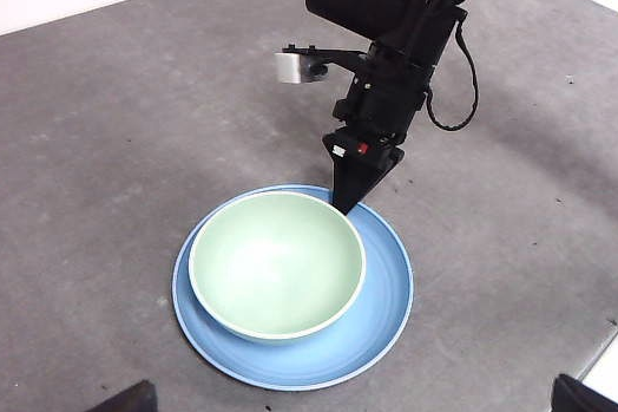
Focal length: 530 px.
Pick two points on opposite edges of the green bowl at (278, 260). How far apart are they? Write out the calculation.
Physical size ~ 14.2 cm
Edge pixels: (189, 266), (365, 266)
Apparent size = 365 - 189 = 176 px
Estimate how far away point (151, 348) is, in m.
0.43
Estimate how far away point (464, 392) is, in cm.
43.4
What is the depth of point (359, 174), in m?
0.48
